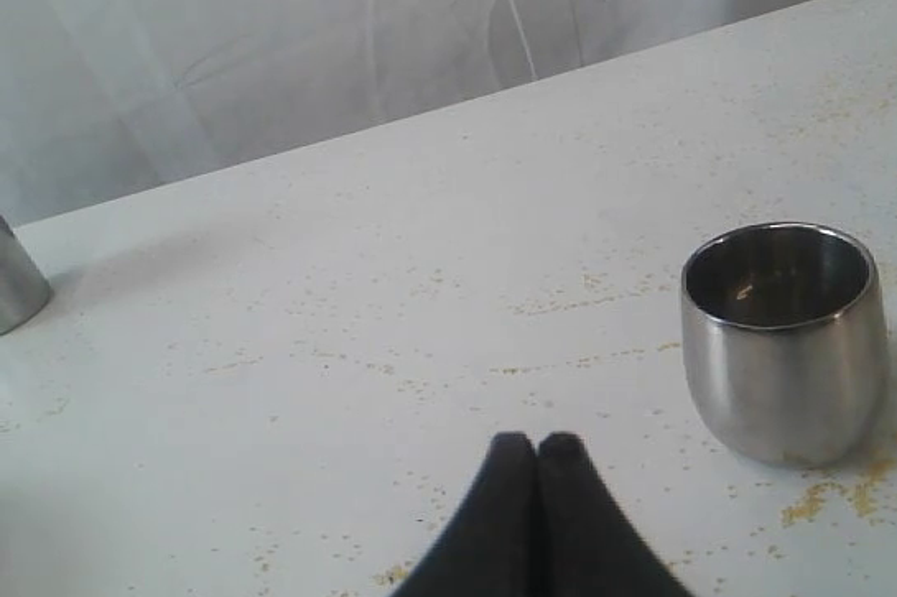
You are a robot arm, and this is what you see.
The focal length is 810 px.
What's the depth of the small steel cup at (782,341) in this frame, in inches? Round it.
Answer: Around 11 in.
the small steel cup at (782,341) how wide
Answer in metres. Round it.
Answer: Around 0.07 m across.
